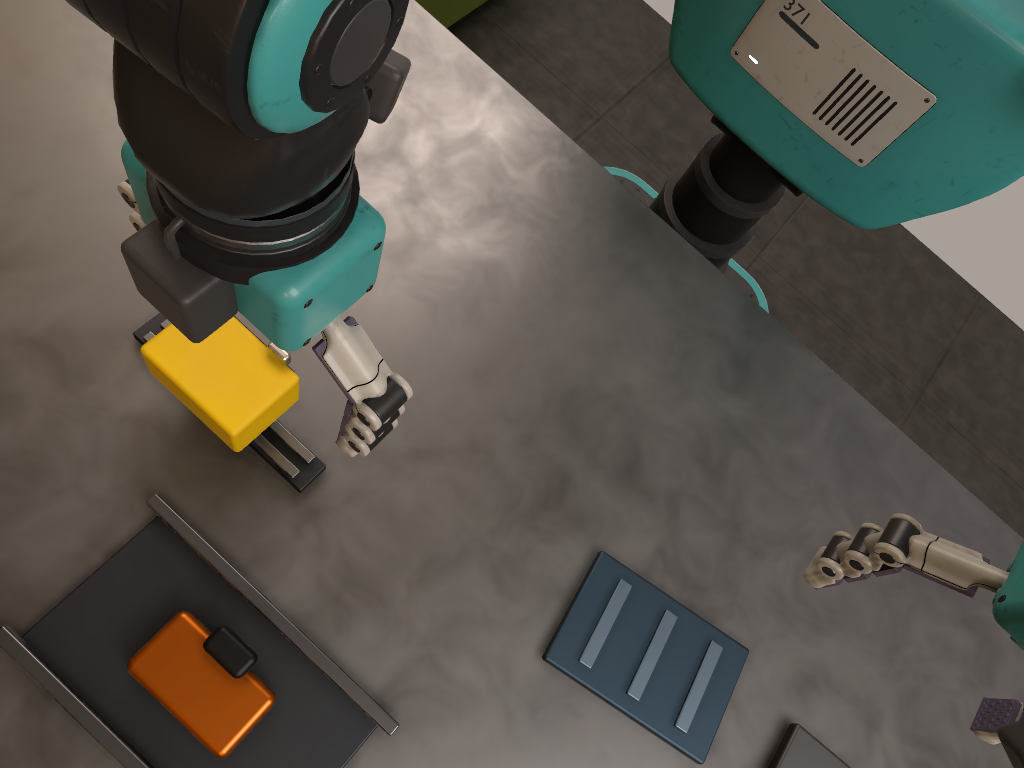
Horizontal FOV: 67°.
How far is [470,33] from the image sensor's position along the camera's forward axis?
5.997 ft

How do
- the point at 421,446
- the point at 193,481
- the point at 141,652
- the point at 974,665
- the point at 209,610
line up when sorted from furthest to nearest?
1. the point at 974,665
2. the point at 421,446
3. the point at 193,481
4. the point at 209,610
5. the point at 141,652

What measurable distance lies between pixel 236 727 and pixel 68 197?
0.439 metres

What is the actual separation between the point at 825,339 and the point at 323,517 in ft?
4.889

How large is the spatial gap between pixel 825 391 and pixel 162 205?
2.180 ft

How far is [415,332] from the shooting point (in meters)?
0.666

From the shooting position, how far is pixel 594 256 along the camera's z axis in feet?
2.436

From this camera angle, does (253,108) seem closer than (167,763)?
Yes

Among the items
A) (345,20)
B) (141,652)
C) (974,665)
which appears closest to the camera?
(345,20)

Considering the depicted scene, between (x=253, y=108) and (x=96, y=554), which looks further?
(x=96, y=554)

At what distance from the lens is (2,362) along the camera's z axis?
22.51 inches

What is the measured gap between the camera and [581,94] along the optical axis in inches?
72.86

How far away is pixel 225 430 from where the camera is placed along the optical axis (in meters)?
0.513

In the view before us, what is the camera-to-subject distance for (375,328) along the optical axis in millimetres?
658

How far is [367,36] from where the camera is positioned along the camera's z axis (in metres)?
0.178

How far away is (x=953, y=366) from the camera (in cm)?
185.3

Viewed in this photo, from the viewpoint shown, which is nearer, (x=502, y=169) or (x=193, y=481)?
(x=193, y=481)

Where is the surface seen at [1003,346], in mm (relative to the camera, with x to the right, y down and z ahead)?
(1231, -94, 1919)

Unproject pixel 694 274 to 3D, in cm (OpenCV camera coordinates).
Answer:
(18.2, -10.9, 76.6)

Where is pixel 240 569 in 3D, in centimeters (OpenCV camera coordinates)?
(-20.0, 13.7, 56.4)

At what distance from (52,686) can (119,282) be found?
30.3 centimetres

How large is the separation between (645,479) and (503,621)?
177mm

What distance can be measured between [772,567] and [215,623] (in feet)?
1.507
